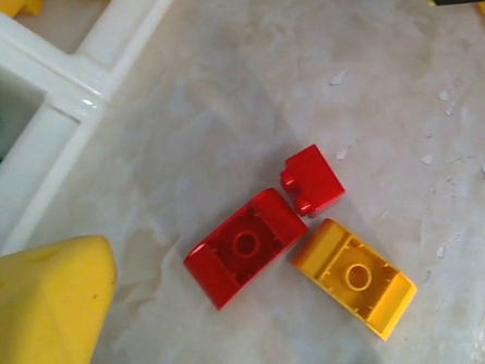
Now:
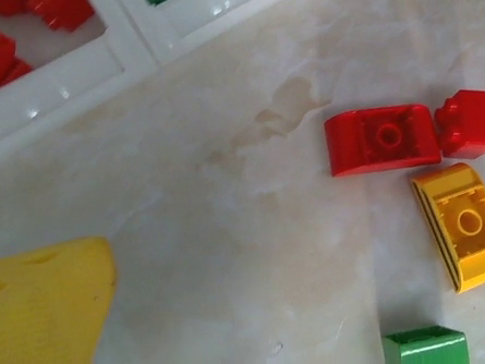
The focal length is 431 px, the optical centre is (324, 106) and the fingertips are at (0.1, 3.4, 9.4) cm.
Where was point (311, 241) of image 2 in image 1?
out of view
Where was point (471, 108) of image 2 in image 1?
[305, 172]
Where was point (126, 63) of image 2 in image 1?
out of view
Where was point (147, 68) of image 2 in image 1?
out of view
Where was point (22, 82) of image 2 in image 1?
out of view
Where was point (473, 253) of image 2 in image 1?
[375, 305]
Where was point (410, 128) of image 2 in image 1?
[262, 221]
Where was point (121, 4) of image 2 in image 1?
out of view
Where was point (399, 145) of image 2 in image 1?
[259, 247]
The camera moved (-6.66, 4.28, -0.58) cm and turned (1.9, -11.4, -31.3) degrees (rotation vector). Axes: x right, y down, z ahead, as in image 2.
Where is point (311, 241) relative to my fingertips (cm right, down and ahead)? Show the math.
In image 1: out of view, so can't triangulate
Estimated depth ≈ 22.9 cm
Right of the camera = (x - centre x) * depth / focal length = (311 - 324) * 22.9 / 431 = -0.7 cm
Down from the camera = (y - centre y) * depth / focal length = (241 - 106) * 22.9 / 431 = 7.2 cm
From the fingertips = (right, down, depth) - fingertips = (-0.7, 7.2, 22.9) - (0.1, 3.4, 9.4) = (-0.8, 3.8, 13.5) cm
If I closed now, would that point be between the fingertips? no
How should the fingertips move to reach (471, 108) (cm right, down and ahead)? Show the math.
In image 1: (305, 172)
Lens distortion: small
With the camera's turn undone = (305, 172) rotated by (-1.9, 11.4, 31.3) degrees = (351, 190)
Shift in x = 351 - 471 = -120 px
Pixels from centre = 351 - 324 = 27 px
Depth = (focal length * move right - pixels from centre * move ahead) / shift = (431 * (-6.66) - 27 * (-0.58)) / (-120) = (-2870.46 - (-15.66)) / (-120) = -2854.8 / (-120) = 23.8 cm
Right of the camera = (x - centre x) * depth / focal length = (471 - 324) * 23.8 / 431 = 8.1 cm
Down from the camera = (y - centre y) * depth / focal length = (108 - 106) * 23.8 / 431 = 0.1 cm
From the fingertips = (right, down, depth) - fingertips = (8.1, 0.1, 23.8) - (0.1, 3.4, 9.4) = (8.0, -3.3, 14.4) cm
If I closed now, would that point be between the fingertips? no
